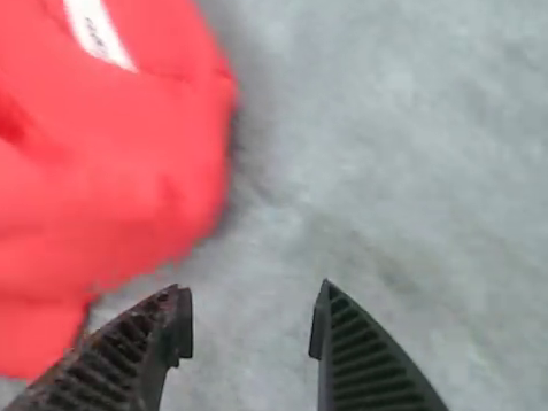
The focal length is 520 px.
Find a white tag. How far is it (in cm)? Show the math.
Location: (94, 30)
Endpoints: (71, 26), (106, 10)
Apparent size = √((106 - 71)² + (26 - 10)²) = 38 px
Physical size ≈ 1.1 cm
Depth = focal length × physical size / apparent size = 520 × 1.1 / 38 = 15.1 cm
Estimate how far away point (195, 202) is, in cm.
16.2
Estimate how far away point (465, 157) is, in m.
0.158
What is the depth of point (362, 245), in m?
0.167
